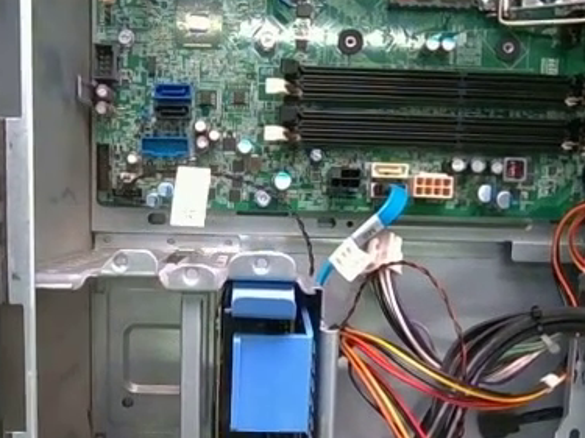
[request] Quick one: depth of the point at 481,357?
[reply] ~272 mm
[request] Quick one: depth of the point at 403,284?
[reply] ~317 mm
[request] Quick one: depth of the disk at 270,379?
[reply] ~161 mm
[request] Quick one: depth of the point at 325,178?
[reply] ~302 mm
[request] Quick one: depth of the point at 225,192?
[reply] ~300 mm
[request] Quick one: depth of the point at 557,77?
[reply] ~306 mm
